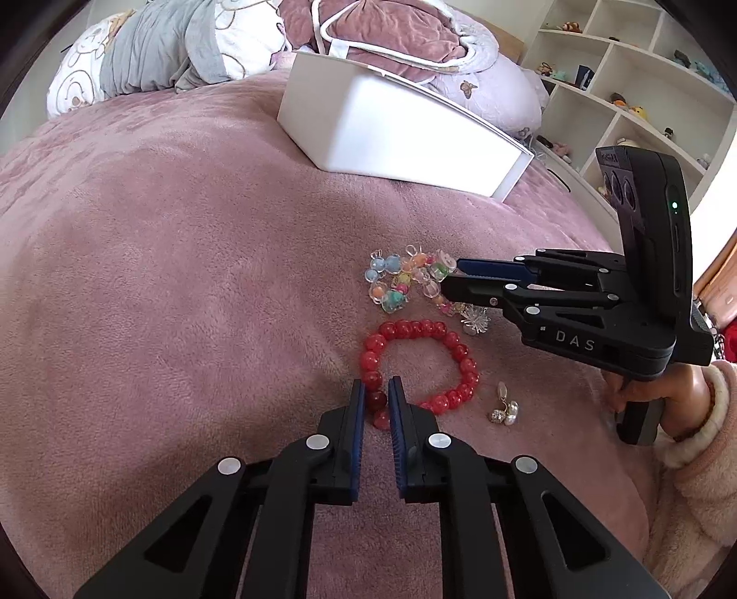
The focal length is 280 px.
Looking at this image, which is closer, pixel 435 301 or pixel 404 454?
pixel 404 454

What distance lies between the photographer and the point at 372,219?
0.198 metres

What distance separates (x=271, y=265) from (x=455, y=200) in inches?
8.99

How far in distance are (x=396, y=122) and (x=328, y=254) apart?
14.0 cm

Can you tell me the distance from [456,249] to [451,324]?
0.083 m

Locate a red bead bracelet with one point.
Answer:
(422,363)

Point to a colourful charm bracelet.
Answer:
(406, 281)

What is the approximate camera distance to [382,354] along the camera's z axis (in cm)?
13.6

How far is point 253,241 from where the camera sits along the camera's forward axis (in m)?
0.135

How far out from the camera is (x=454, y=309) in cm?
17.6

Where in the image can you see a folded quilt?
(392,32)

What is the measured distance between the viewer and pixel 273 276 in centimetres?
13.1

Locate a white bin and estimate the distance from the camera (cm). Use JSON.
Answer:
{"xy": [392, 129], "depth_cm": 20.1}

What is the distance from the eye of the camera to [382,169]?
23.9 cm

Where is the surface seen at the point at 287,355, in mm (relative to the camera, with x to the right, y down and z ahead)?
(-35, 15, 114)

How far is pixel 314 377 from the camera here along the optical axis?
0.375 ft

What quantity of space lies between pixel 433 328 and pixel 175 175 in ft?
0.585

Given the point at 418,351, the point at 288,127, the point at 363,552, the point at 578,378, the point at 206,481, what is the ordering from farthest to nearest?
the point at 288,127 > the point at 578,378 > the point at 418,351 > the point at 363,552 > the point at 206,481

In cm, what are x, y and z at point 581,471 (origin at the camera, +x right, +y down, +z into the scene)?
(13.3, 9.7, 12.2)

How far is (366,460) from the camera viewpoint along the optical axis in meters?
0.103

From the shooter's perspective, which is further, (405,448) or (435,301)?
(435,301)
